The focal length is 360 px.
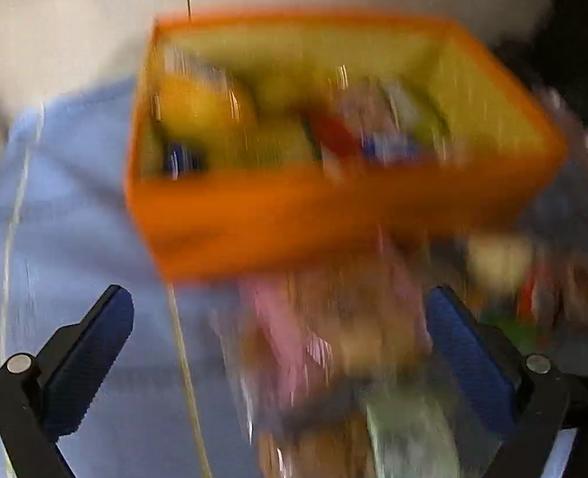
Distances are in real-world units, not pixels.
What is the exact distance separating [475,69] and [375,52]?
0.114 metres

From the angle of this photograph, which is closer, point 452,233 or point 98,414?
point 98,414

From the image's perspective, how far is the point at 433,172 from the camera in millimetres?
199

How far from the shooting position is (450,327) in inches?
3.85

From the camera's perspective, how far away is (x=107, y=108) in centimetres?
34.6

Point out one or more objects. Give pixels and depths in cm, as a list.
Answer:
- light blue cloth (64,225): 27.3 cm
- orange box (319,214): 20.8 cm

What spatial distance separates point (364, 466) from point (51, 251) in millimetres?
291

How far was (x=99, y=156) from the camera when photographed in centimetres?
31.5

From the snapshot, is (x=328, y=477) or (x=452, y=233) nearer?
(x=328, y=477)

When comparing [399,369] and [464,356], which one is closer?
[464,356]

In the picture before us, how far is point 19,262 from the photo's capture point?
24.8cm

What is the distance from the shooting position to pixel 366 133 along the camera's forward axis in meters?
0.332

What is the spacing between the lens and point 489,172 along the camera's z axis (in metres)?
0.214

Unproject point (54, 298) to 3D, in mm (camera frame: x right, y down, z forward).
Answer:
(-191, 55, 240)

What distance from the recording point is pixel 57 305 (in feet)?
0.779

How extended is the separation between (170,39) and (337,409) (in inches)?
13.28

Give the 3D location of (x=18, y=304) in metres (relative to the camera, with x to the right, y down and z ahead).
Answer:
(-0.226, 0.064, 0.230)

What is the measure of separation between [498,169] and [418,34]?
21.6cm
